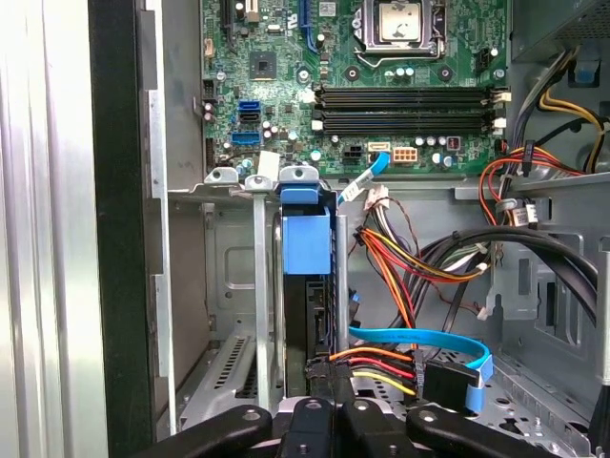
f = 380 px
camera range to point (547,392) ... 0.25 meters.
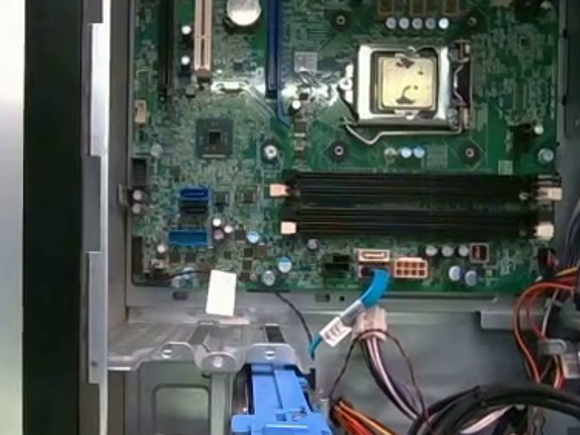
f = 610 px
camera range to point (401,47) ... 0.36 meters.
